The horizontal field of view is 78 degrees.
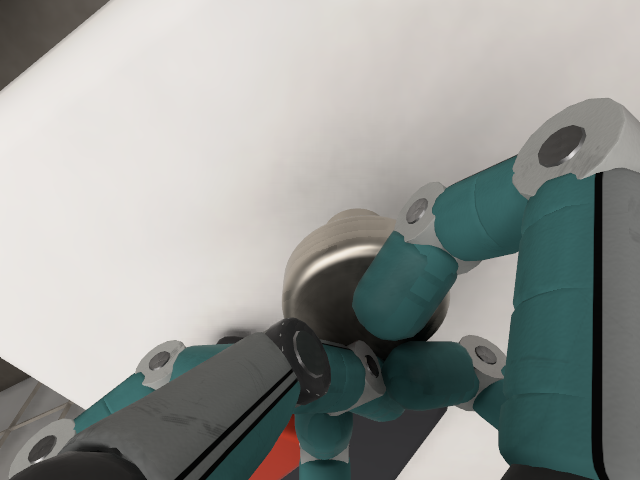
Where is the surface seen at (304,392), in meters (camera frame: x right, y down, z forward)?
(-0.003, 0.030, 0.078)

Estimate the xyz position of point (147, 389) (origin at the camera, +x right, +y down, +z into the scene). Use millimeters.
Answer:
(-48, 42, 112)

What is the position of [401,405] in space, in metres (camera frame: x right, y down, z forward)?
(0.023, 0.046, 0.110)

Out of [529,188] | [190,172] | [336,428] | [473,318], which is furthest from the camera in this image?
[473,318]

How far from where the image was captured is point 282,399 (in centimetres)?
6.9

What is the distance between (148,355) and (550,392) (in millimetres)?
112

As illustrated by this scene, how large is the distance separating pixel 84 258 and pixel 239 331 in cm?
8.3

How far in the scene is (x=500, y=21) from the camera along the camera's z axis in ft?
0.426

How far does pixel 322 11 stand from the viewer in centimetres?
12.8

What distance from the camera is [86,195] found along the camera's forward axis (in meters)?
0.165

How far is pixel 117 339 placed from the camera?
21.6 centimetres

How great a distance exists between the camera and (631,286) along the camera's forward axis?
0.044m

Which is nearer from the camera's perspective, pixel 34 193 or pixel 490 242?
pixel 490 242

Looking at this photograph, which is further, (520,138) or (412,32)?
(520,138)

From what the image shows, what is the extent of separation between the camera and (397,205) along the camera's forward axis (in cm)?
16.9

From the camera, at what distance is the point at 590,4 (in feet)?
0.418

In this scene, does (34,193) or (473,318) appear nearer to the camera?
(34,193)

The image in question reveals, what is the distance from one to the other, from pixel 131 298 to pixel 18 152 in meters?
0.081

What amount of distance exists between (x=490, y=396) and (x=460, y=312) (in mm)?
99

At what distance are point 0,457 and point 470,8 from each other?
1.792 meters

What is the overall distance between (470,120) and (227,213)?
0.104 meters

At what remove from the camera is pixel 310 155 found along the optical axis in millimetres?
156

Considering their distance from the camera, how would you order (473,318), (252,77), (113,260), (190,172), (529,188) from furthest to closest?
(473,318)
(113,260)
(190,172)
(252,77)
(529,188)
